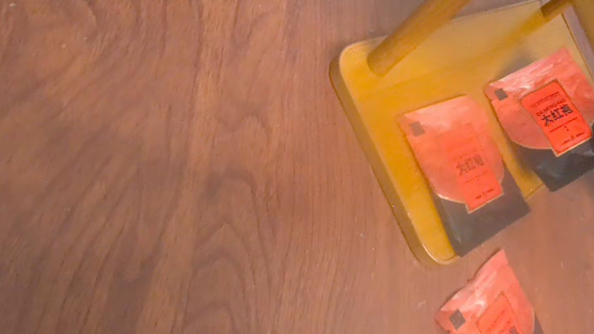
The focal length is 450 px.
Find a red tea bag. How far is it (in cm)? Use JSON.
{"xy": [475, 189], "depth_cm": 29.0}
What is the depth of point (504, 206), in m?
0.301
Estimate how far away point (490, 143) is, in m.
0.313
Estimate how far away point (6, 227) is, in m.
0.167
